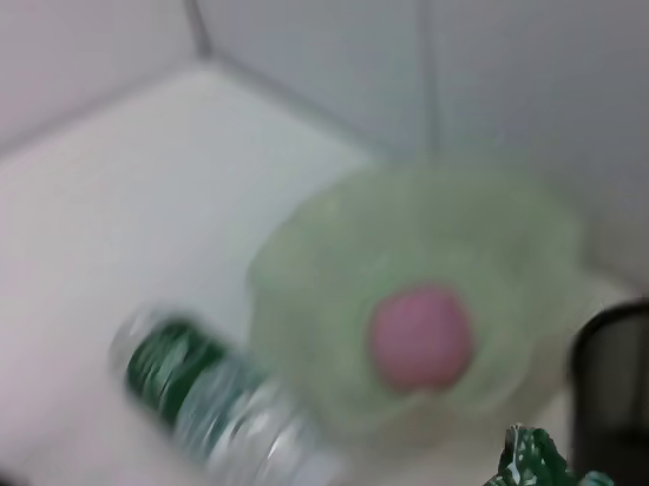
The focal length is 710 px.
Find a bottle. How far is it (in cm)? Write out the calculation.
Position in the image: (227, 412)
Edges: (184, 450), (262, 371)
Size in pixels = √((262 − 184)² + (450 − 371)²) = 111 px
Physical size ≈ 6.0 cm
Distance from the camera = focal length × physical size ÷ size in pixels = 710 × 6.0 ÷ 111 = 38.4 cm
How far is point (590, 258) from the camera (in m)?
0.493
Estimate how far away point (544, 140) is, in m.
0.469
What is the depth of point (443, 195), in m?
0.517
